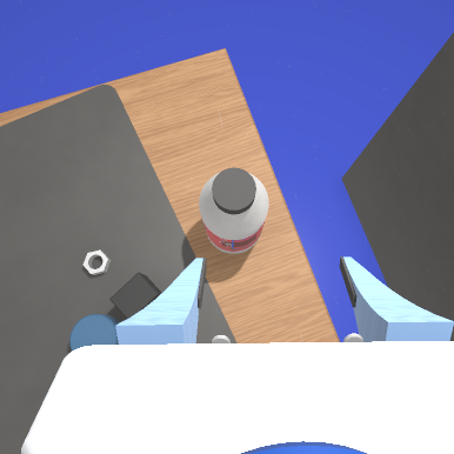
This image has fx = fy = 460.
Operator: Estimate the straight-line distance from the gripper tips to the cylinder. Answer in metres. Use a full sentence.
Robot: From the fingertips, the distance to the cylinder comes to 0.254 meters.
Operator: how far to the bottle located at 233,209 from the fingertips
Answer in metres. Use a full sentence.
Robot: From the end effector fingertips to the bottle located at 233,209 it is 0.128 meters.
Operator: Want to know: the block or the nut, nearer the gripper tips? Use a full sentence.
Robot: If you compare the block and the nut, the one nearest the gripper jaws is the block.
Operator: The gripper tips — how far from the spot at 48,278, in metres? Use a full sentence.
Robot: From the fingertips, the distance to the spot at 48,278 comes to 0.304 meters.
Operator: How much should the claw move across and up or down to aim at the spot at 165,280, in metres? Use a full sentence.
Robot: Lining the jaws up with the spot at 165,280 requires a translation of 0.085 meters to the left and 0.148 meters down.
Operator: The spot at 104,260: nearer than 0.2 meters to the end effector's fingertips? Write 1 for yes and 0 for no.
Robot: 0
